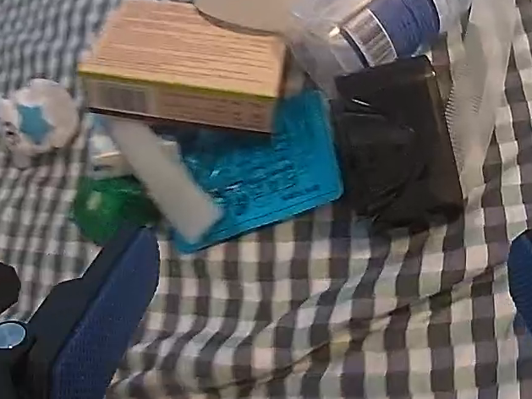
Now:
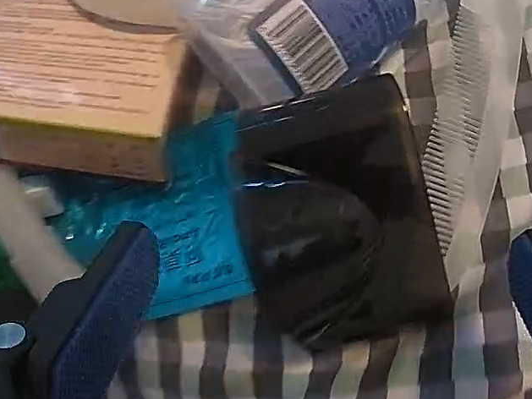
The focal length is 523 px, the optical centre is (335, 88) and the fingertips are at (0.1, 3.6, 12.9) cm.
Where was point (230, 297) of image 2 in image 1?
[316, 206]
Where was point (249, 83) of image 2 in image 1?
[339, 60]
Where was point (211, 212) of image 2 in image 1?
[301, 153]
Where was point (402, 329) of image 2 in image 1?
[431, 220]
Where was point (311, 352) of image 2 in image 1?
[370, 242]
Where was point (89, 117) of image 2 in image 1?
[223, 83]
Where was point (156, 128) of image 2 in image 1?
[273, 92]
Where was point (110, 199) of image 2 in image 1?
[223, 150]
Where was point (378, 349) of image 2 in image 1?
[415, 239]
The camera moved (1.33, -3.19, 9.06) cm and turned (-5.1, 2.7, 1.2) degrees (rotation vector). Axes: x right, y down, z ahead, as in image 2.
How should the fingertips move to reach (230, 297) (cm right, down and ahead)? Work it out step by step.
Same point in image 1: (316, 206)
Lens distortion: too large to triangulate
Depth by eye ≈ 15.3 cm
Right of the camera ≈ -3.3 cm
Down from the camera ≈ 6.6 cm
Offset = (right, down, depth) − fingertips = (-3.3, 6.6, 15.3) − (0.1, 3.6, 12.9) = (-3.4, 3.0, 2.4) cm
Would closing now pinch that exact spot? no
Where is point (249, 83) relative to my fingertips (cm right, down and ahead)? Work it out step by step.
Same point in image 1: (339, 60)
Lens distortion: small
Corrected for the turn = (339, 60) rotated by (5.1, -2.7, -1.2) degrees = (313, 13)
Parallax in y = 13 − 83 = -70 px
Pixels from centre = 13 − 88 = -75 px
Depth = (focal length × move down − pixels from centre × move ahead) / parallax = (523 × (-3.19) − (-75) × 9.06) / (-70) = (-1668.37 − (-679.5)) / (-70) = -988.87 / (-70) = 14.1 cm
Right of the camera = (x − centre x) × depth / focal length = (249 − 335) × 14.1 / 523 = -2.3 cm
Down from the camera = (y − centre y) × depth / focal length = (83 − 88) × 14.1 / 523 = -0.1 cm
Offset = (right, down, depth) − fingertips = (-2.3, -0.1, 14.1) − (0.1, 3.6, 12.9) = (-2.4, -3.7, 1.2) cm
Would closing now pinch that exact spot? no
